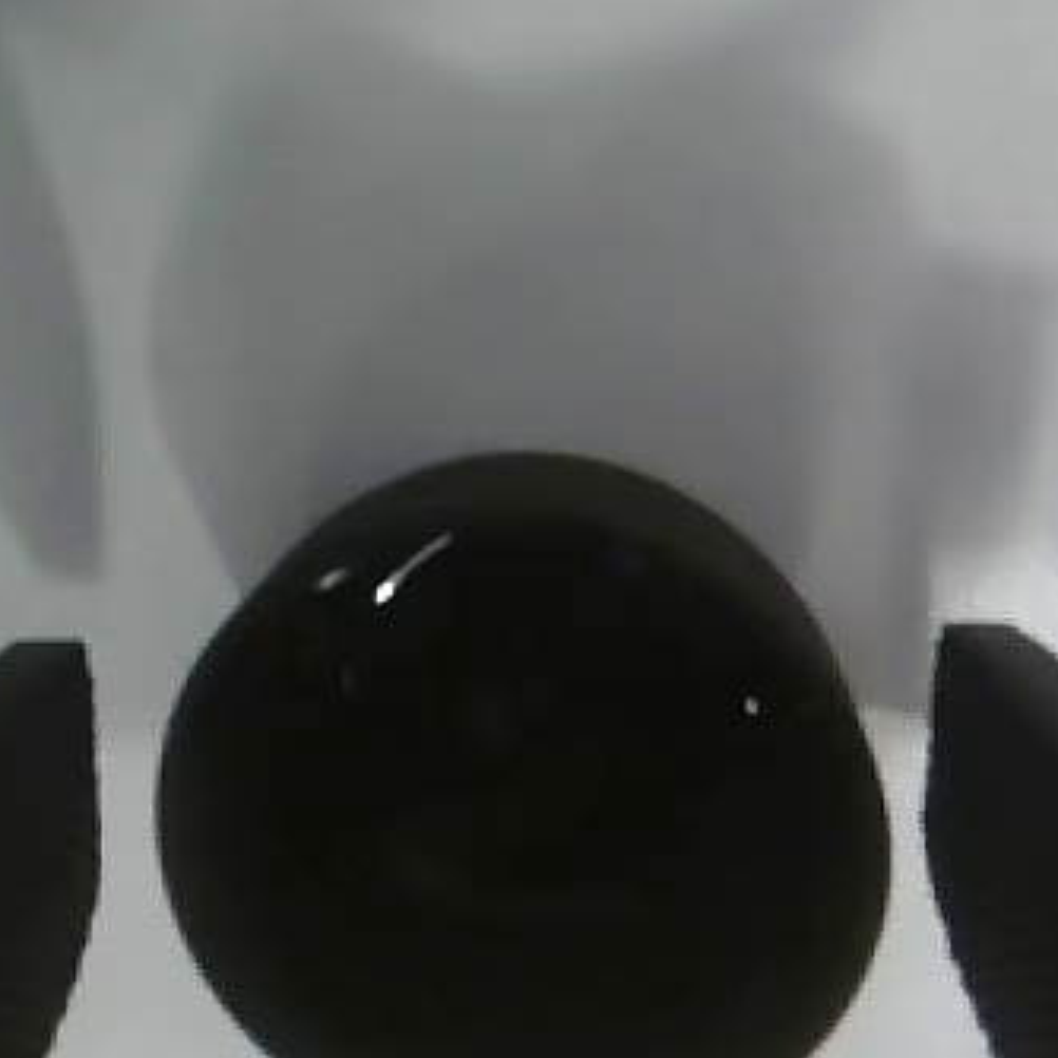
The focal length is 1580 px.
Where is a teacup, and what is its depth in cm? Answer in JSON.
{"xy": [517, 834], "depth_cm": 11.4}
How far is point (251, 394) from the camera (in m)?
0.129
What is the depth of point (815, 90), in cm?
11.8
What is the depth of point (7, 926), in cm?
10.1
